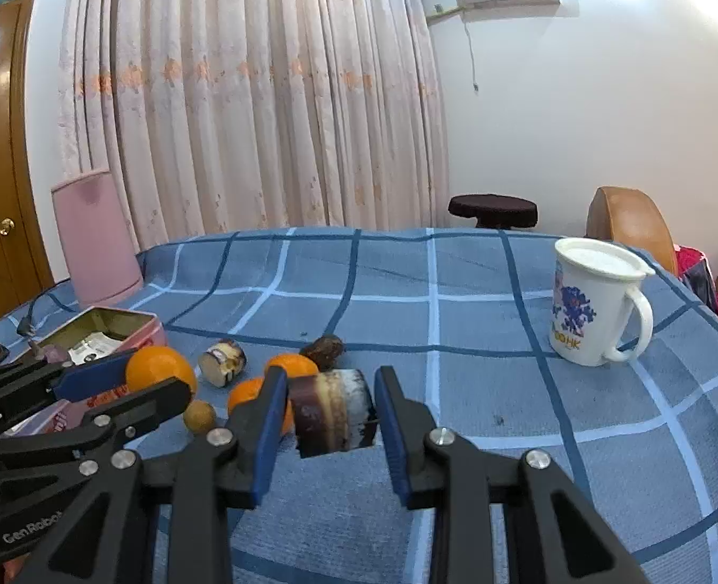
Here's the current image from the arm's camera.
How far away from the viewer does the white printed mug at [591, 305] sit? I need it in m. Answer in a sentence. Seen from the camera, the white printed mug at [591, 305] lies at a depth of 0.222 m.
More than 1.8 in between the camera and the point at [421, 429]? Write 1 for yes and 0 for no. 1
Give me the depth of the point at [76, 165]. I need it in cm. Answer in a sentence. The point at [76, 165] is at a depth of 70.1 cm.
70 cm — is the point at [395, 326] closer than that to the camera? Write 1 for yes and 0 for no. 1
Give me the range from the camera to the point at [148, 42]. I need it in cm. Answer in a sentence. The point at [148, 42] sits 77.0 cm from the camera.
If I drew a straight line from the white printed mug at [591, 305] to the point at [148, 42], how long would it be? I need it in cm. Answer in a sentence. The distance from the white printed mug at [591, 305] to the point at [148, 42] is 148.8 cm.
